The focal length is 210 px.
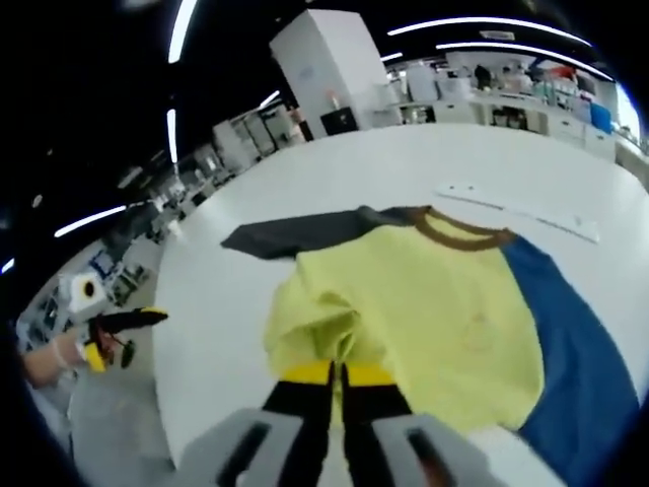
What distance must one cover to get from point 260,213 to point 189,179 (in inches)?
214.56

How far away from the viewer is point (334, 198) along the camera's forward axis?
42.8cm

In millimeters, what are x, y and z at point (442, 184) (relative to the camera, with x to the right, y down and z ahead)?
(192, -139, 327)

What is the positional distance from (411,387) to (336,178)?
1.621ft

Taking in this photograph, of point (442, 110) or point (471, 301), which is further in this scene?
point (442, 110)

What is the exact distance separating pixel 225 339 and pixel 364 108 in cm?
280.8

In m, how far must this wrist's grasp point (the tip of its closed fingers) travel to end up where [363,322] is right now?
0.053

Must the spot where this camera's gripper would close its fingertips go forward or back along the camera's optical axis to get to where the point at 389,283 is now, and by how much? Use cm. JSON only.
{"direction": "forward", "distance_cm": 8.1}

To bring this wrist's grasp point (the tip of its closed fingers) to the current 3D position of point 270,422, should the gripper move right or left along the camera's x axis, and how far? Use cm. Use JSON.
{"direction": "left", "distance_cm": 3.3}

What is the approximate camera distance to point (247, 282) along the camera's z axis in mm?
324

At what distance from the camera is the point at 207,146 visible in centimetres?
417.0

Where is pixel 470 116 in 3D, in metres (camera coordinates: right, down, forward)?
(1.287, -1.387, 1.362)

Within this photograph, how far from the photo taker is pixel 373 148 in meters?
0.610

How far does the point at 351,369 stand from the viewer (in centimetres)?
9.7

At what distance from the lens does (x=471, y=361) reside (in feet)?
0.407

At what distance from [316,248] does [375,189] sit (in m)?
0.182

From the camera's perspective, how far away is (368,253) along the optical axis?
253 millimetres

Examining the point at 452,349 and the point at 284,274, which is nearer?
the point at 452,349

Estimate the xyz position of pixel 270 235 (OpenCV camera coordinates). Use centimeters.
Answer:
(-12.7, -5.1, 40.6)

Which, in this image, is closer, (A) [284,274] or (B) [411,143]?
(A) [284,274]

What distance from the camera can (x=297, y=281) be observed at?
26.6cm

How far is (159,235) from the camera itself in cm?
415.8

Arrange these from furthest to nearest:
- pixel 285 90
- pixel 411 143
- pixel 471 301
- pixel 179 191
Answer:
1. pixel 179 191
2. pixel 285 90
3. pixel 411 143
4. pixel 471 301

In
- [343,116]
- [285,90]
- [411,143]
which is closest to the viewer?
[411,143]

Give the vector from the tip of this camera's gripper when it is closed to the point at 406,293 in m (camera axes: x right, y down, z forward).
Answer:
(0.056, -0.025, 0.065)

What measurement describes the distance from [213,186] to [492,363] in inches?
221.71

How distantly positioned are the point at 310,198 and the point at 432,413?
0.461m
